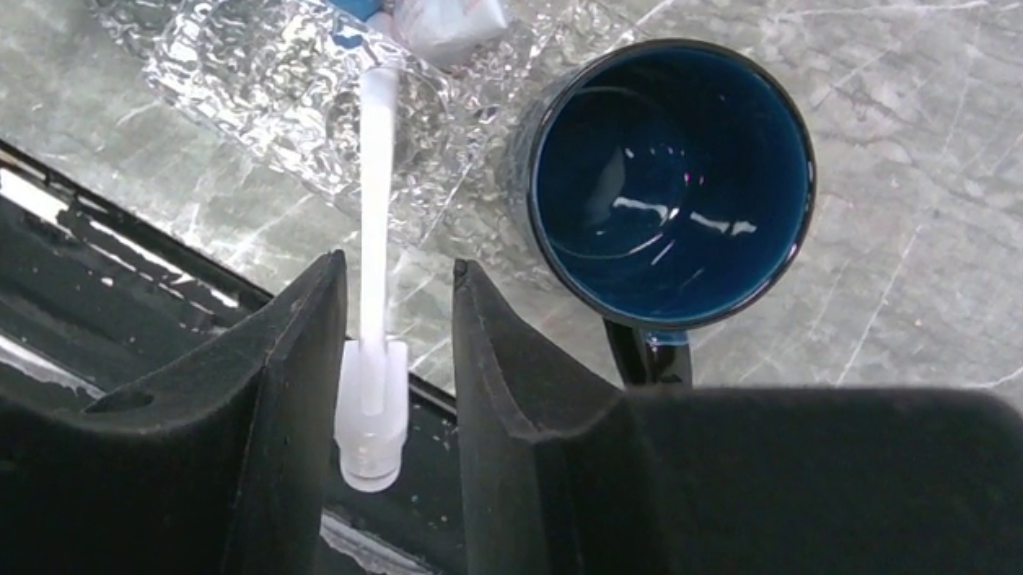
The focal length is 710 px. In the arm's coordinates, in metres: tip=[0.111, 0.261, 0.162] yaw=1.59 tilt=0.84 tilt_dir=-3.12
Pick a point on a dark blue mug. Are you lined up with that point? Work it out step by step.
Dark blue mug: pixel (667, 158)
Going straight down, the gripper lands at: (412, 219)
Offset right in the picture ≈ 0.104 m
Offset up in the picture ≈ 0.026 m
Picture right, in the arm's axes = (cos(yaw), sin(yaw)) = (cos(1.59), sin(1.59)) = (-0.019, 1.000)
Picture up, in the arm's axes = (-sin(yaw), cos(yaw)) = (-1.000, -0.019)
Move = offset right × picture right + offset up × picture up = 0.104 × (-0.019, 1.000) + 0.026 × (-1.000, -0.019) = (-0.028, 0.104) m
Target = tip + move = (0.111, 0.261) + (-0.028, 0.104) = (0.083, 0.365) m
Length of the move = √((-0.028)² + 0.104²) = 0.108 m
Lined up (within 0.02 m)? 0.108 ≥ 0.02, so no
